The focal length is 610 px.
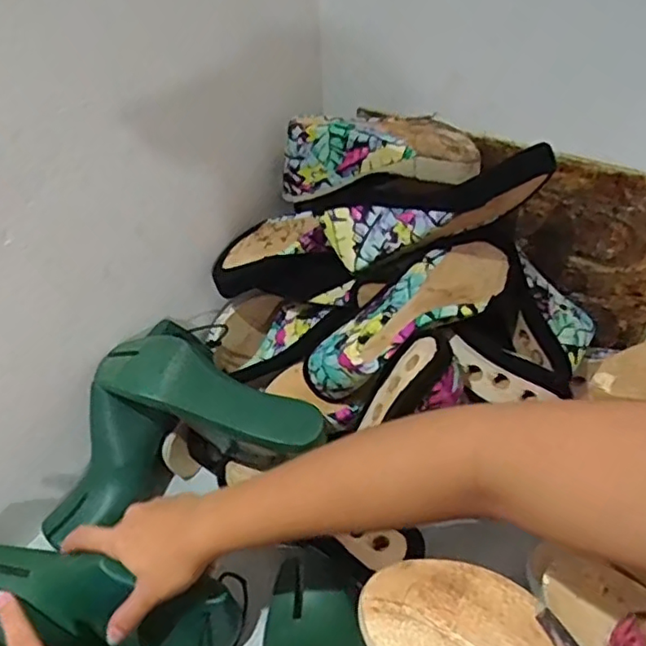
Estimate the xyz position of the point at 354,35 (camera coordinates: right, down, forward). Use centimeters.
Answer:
(3.5, -31.4, 66.6)

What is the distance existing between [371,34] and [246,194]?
217mm

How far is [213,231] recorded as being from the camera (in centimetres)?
67.4

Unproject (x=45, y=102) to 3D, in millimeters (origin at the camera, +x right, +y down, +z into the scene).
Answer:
(-212, -168, 466)

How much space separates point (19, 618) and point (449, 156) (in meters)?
0.53

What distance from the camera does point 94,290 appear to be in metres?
0.57

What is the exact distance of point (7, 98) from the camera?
43.9 centimetres

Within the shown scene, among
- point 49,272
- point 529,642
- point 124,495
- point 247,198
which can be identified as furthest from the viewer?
point 247,198

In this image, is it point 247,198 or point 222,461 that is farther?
point 247,198

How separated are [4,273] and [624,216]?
1.876 feet

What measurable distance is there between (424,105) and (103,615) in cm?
59.6

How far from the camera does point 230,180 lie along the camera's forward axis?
26.37 inches

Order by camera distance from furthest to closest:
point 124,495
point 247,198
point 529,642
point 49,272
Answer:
1. point 247,198
2. point 124,495
3. point 49,272
4. point 529,642

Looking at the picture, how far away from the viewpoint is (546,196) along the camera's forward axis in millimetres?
646

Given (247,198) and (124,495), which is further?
(247,198)

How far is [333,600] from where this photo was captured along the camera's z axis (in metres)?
0.51

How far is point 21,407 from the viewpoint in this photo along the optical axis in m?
0.56

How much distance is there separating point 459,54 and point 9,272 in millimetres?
442

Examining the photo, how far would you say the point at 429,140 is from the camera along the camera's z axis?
61.7 centimetres

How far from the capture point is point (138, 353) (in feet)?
1.91

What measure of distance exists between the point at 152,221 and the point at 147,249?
1.15 inches

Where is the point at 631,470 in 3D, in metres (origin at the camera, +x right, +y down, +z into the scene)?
(0.127, 0.061, 0.251)
